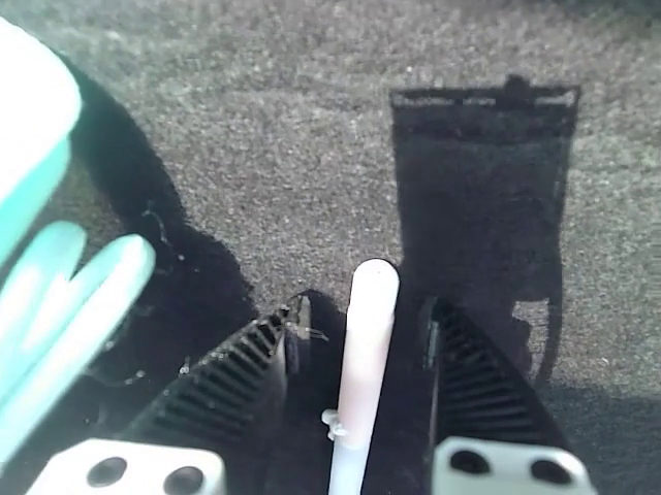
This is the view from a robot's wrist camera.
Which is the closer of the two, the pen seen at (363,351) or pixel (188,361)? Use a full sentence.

In the depth comparison of the pen seen at (363,351) and pixel (188,361), the closer one is the pen seen at (363,351).

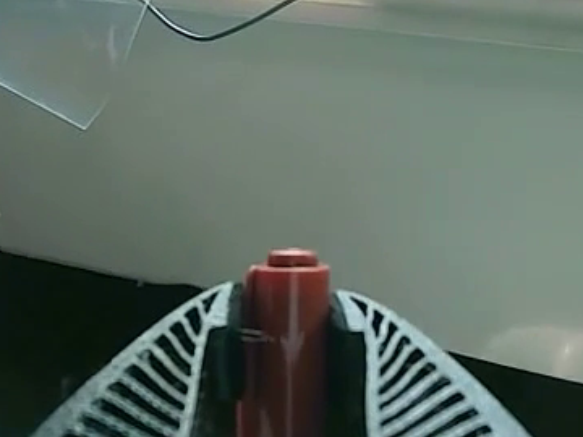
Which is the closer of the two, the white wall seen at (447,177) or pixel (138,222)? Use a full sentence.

In the depth comparison of the white wall seen at (447,177) and pixel (138,222), the closer one is the white wall seen at (447,177).

